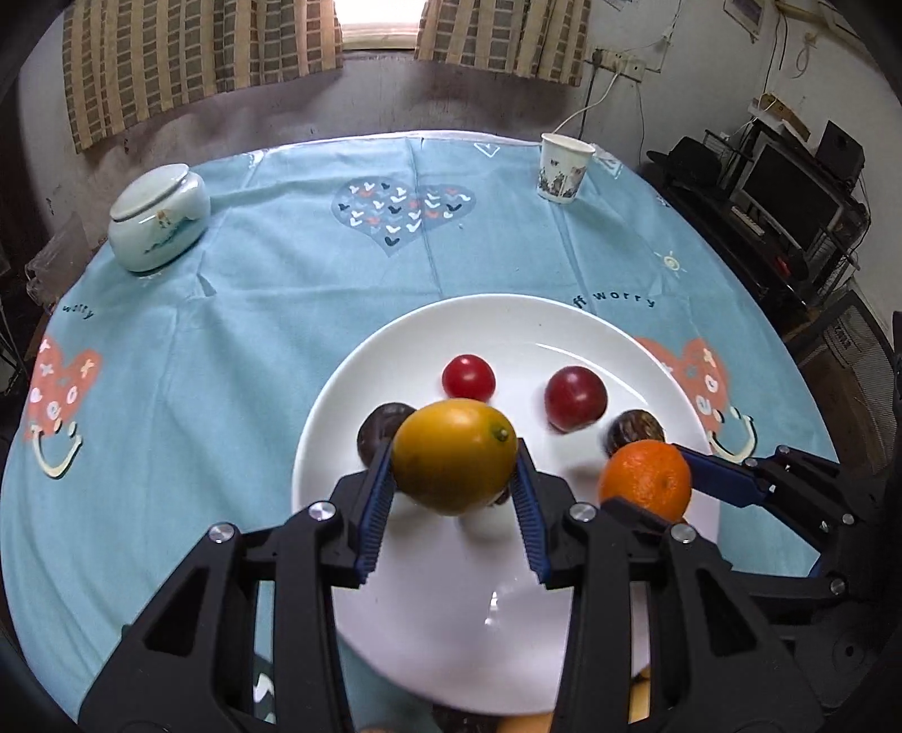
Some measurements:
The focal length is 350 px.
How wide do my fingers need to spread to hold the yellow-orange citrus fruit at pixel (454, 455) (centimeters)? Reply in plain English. For the yellow-orange citrus fruit at pixel (454, 455), the width is 3.8 cm.
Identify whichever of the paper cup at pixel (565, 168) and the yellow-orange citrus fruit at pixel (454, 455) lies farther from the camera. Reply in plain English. Between the yellow-orange citrus fruit at pixel (454, 455) and the paper cup at pixel (565, 168), the one that lies farther from the camera is the paper cup.
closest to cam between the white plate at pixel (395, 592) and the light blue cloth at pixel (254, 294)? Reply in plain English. Of the white plate at pixel (395, 592) and the light blue cloth at pixel (254, 294), the one in front from the camera's view is the white plate.
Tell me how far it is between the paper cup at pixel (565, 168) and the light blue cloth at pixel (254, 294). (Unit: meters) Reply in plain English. The distance separating the paper cup at pixel (565, 168) and the light blue cloth at pixel (254, 294) is roughly 0.376 m.
